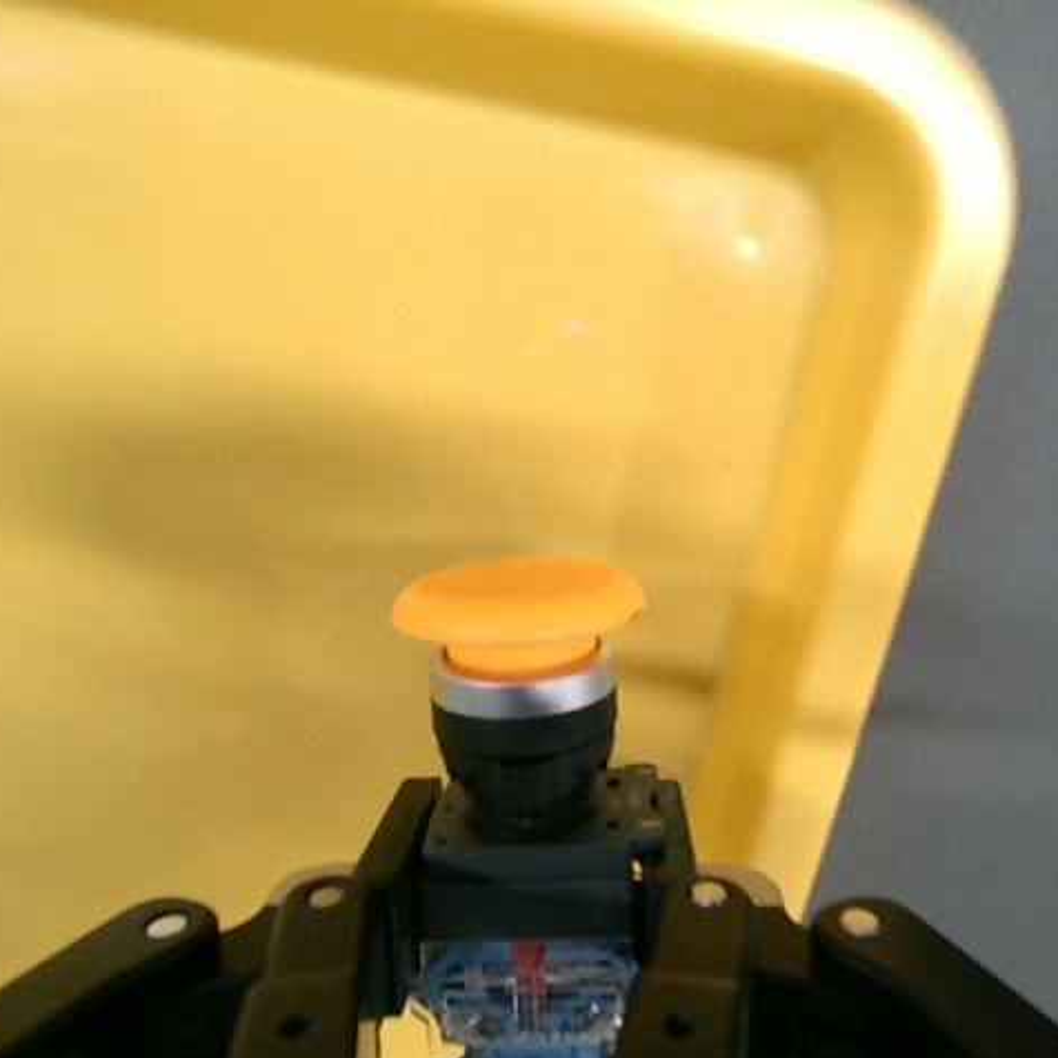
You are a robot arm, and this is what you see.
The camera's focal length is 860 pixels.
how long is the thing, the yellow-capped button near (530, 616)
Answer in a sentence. The estimated length of the yellow-capped button near (530, 616) is 0.04 m.
